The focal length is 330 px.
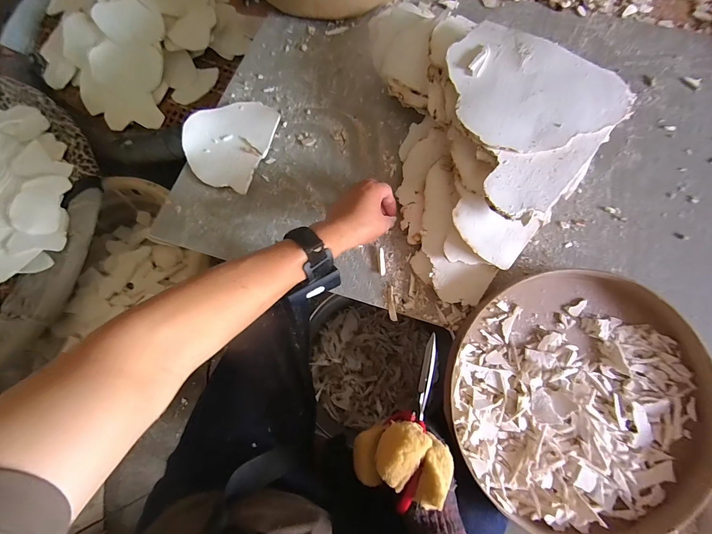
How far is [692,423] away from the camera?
38.5 cm

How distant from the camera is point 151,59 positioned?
81.2cm

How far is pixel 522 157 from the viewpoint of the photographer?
39.4 cm

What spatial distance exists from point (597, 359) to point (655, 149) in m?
0.339

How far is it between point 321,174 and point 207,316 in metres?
0.290

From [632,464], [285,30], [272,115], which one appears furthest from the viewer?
[285,30]

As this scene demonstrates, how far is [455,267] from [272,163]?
307 millimetres

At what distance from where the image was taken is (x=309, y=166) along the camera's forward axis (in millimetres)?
493

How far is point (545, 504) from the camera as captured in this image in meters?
0.375

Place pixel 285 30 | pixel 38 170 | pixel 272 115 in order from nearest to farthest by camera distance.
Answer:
pixel 272 115
pixel 285 30
pixel 38 170

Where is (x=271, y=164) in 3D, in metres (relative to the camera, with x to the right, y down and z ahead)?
(-0.128, -0.155, 0.492)

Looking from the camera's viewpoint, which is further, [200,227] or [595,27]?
[595,27]

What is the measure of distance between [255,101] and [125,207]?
0.598 meters

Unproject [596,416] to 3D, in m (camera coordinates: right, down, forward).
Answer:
(0.285, 0.177, 0.386)

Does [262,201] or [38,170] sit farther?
[38,170]

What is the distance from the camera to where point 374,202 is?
0.391m

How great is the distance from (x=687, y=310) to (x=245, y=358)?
603 millimetres

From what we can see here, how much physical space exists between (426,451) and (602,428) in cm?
22.6

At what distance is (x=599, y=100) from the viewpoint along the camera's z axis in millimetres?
398

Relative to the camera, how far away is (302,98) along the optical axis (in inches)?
20.75

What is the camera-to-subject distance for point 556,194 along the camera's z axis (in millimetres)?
385

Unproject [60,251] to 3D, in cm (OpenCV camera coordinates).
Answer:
(-66.3, -3.4, 73.3)
